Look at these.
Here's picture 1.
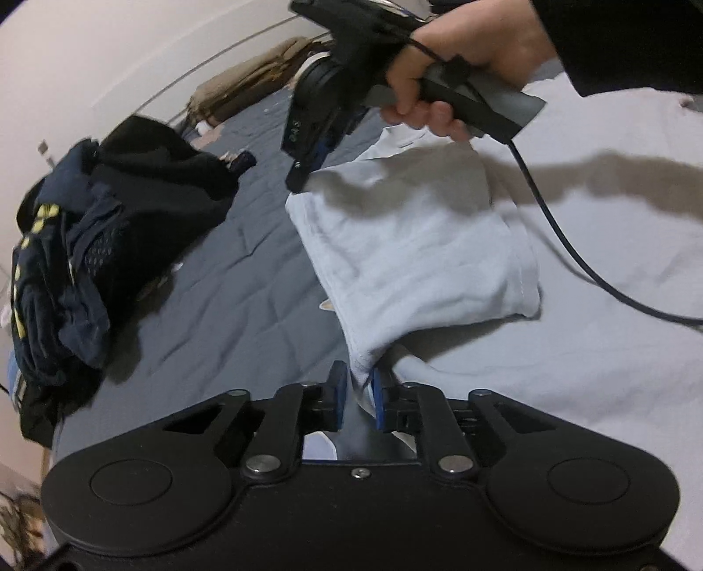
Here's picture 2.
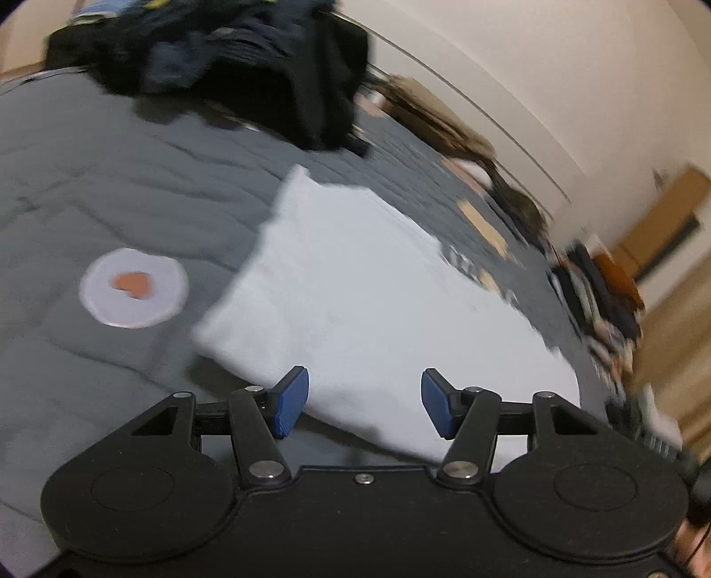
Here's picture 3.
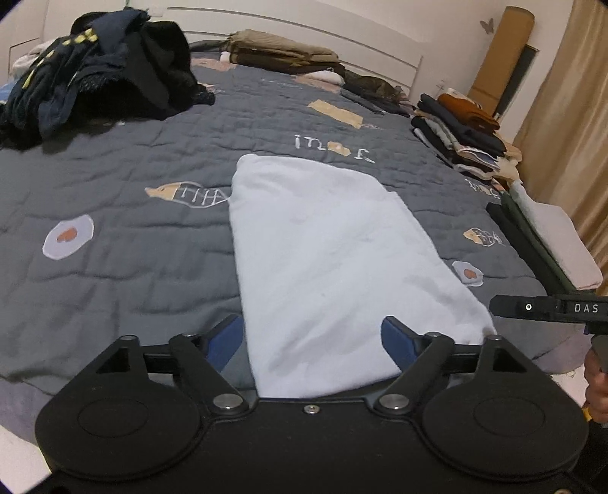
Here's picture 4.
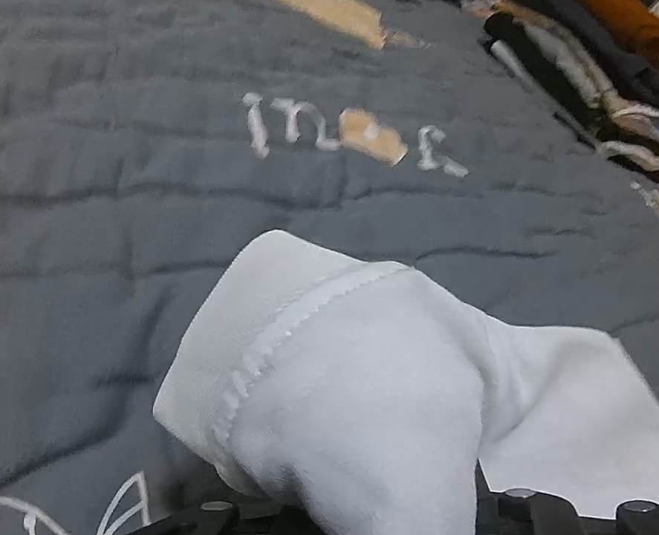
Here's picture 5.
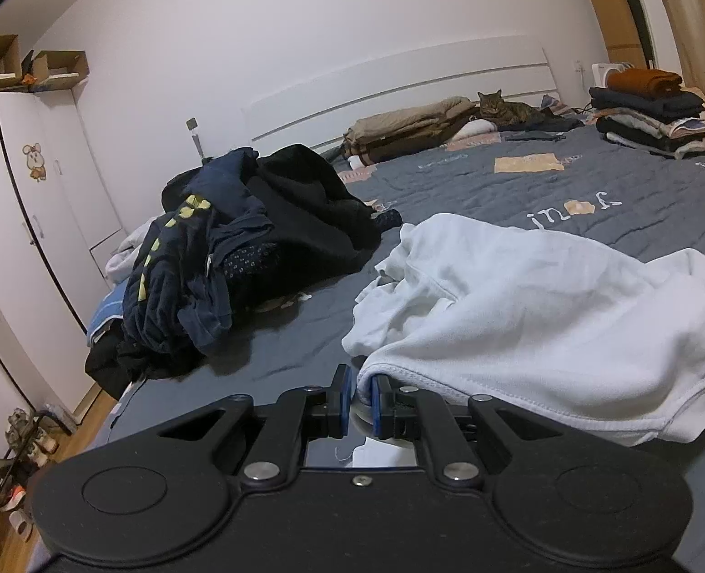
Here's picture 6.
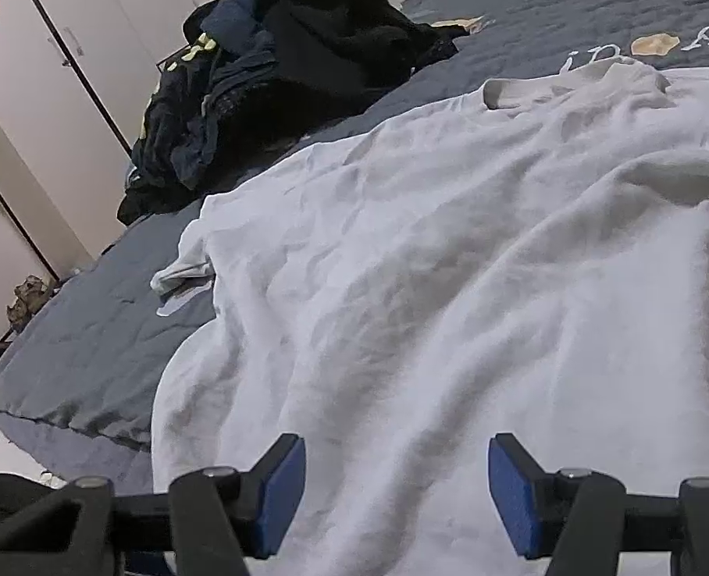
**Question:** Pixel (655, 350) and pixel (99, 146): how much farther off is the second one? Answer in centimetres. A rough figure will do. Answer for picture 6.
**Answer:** Pixel (99, 146) is farther by 190 centimetres.

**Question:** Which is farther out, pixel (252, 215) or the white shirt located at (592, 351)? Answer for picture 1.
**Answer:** I'd go with pixel (252, 215).

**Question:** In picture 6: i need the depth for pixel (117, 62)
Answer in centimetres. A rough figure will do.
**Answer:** Estimated at 218 centimetres.

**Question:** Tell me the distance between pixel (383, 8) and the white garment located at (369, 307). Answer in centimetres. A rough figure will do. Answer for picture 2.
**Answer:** I get 174 centimetres.

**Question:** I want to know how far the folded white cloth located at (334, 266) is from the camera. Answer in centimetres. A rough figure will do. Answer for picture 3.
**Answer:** Roughly 28 centimetres.

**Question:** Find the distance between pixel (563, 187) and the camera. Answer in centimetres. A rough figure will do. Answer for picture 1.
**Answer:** That's 23 centimetres.

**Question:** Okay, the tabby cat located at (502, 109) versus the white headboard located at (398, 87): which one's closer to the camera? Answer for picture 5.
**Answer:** I'd say the tabby cat.

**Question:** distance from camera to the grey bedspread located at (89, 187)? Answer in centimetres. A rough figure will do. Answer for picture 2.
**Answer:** Its depth is about 19 centimetres.

